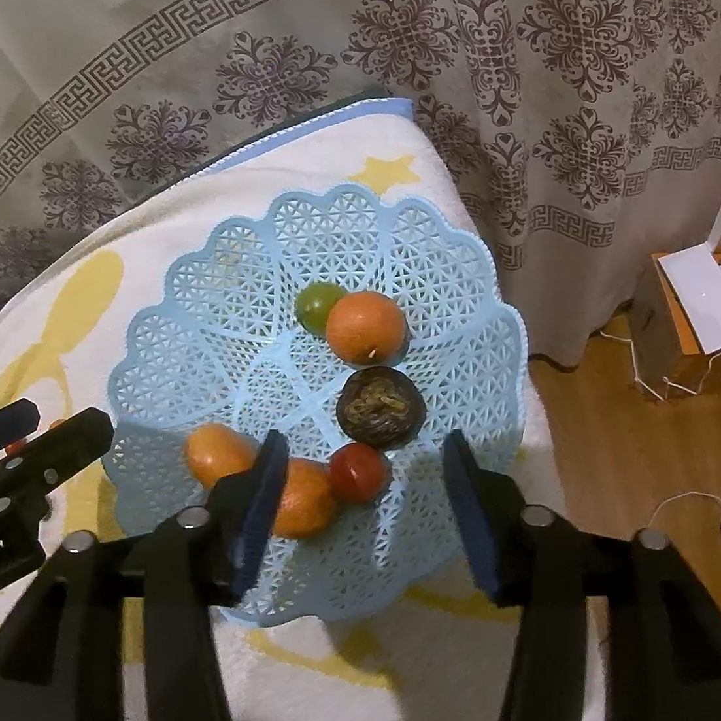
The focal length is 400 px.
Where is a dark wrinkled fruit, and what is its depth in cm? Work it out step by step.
Pixel: (382, 412)
Opposite edges: (342, 391), (422, 423)
Size in pixels = √((422 - 342)² + (423 - 391)²) = 86 px
True size ≈ 4.0 cm
Distance from the camera = focal length × true size / size in pixels = 400 × 4.0 / 86 = 18.6 cm
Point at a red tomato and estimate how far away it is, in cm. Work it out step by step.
Pixel: (357, 467)
Opposite edges: (358, 442), (358, 502)
Size in pixels = 502 - 442 = 60 px
True size ≈ 2.7 cm
Distance from the camera = focal length × true size / size in pixels = 400 × 2.7 / 60 = 18.0 cm
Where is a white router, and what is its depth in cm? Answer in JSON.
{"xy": [705, 278], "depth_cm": 56.7}
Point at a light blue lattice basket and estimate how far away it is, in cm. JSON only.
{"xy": [226, 352], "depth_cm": 23.9}
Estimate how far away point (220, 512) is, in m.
0.08
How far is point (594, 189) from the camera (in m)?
0.41
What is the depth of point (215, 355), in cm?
23.7
